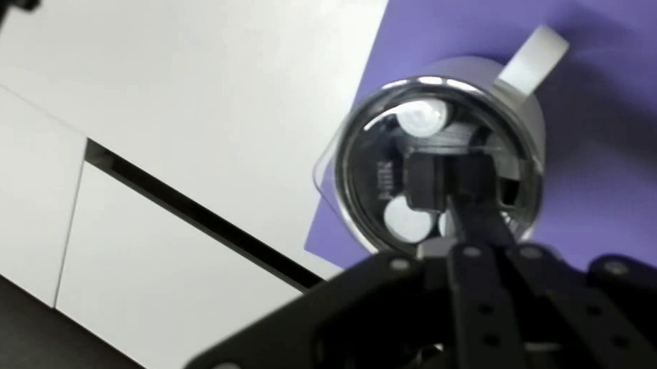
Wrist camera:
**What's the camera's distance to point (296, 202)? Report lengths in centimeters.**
35.0

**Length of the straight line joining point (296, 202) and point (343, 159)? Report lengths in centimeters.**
13.7

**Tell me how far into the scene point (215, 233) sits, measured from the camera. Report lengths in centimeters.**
39.1

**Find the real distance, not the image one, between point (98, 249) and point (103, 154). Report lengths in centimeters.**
8.3

